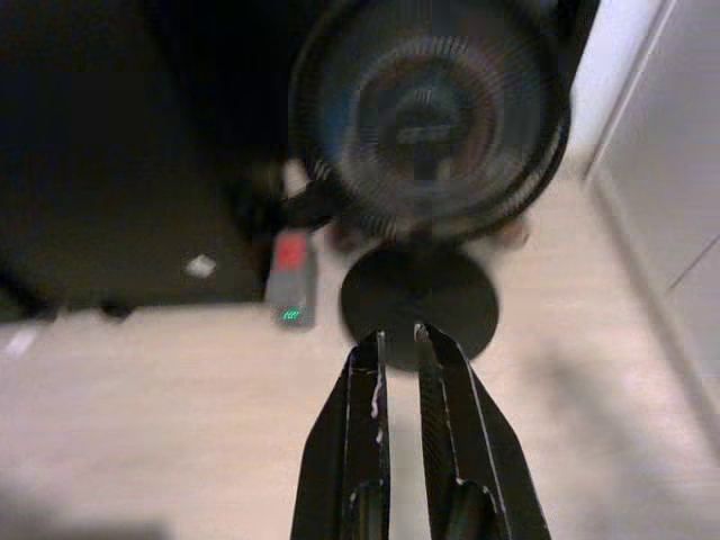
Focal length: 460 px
The surface at [253, 293] is more remote from the camera than the surface at [397, 127] by 12.6 in.
Seen from the camera, of the surface at [362, 439] and the surface at [476, 41] the further one is the surface at [476, 41].
The surface at [327, 251] has a depth from the camera of 41.1 in.
From the lens, the surface at [702, 446] is about 30.0 in away.
From the look of it, the surface at [546, 348] is 34.5 in from the camera.
The direct distance between the surface at [327, 251] and the surface at [546, 348] works out to 19.5 in.
